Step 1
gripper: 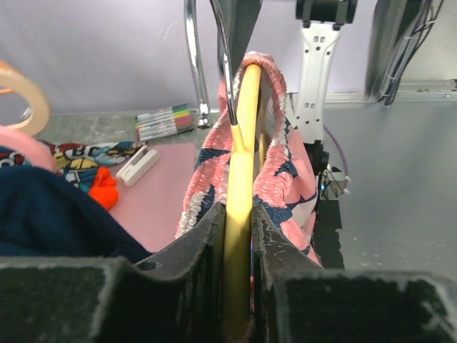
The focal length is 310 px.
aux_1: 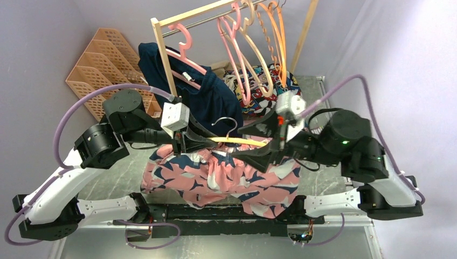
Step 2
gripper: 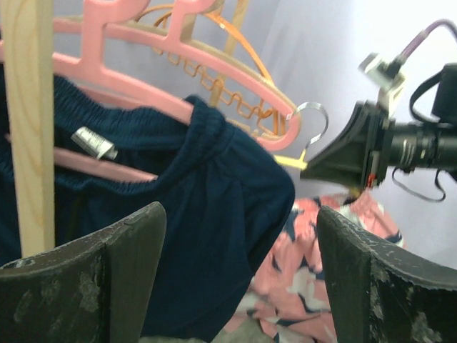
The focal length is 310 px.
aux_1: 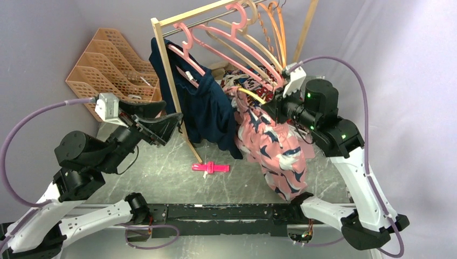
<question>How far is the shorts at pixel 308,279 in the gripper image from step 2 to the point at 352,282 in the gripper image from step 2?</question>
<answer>Best guess: 396mm.</answer>
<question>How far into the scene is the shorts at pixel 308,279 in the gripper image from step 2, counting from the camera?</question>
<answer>It's roughly 457mm from the lens.</answer>
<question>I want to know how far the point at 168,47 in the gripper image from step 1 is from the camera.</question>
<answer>Looks like 747mm.</answer>
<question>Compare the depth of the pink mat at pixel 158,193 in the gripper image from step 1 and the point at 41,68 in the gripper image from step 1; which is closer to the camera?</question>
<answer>It looks like the pink mat at pixel 158,193 in the gripper image from step 1 is nearer.</answer>
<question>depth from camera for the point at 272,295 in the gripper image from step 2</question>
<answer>Looks like 487mm.</answer>
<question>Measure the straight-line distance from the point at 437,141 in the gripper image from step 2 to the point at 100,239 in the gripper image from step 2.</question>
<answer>About 375mm apart.</answer>
